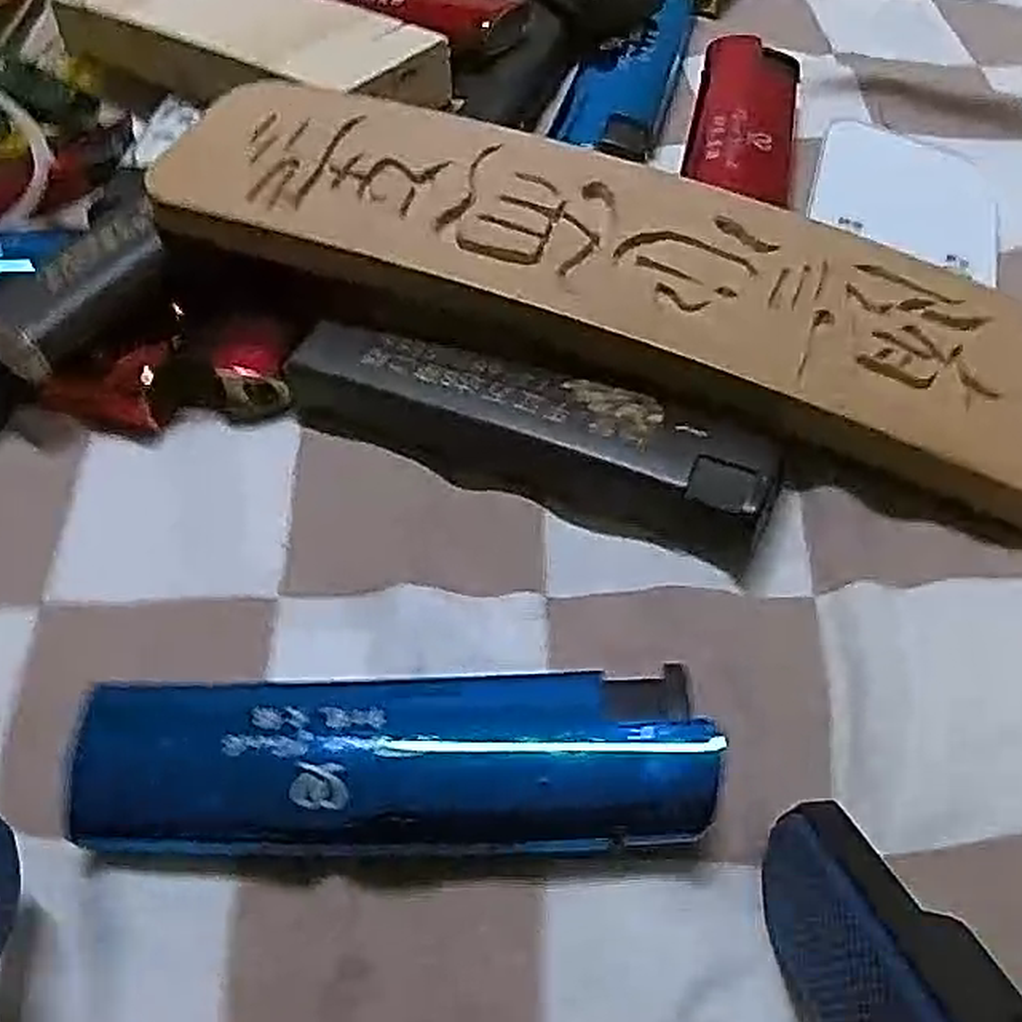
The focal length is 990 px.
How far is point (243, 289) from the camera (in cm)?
17.4
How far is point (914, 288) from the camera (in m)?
0.141
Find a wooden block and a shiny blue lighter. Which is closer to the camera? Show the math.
Wooden block: at (797, 326), depth ≈ 13.7 cm
Shiny blue lighter: at (371, 767), depth ≈ 11.1 cm
Comparison: 11.1 < 13.7
Closer to the camera: shiny blue lighter
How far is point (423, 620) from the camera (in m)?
0.134
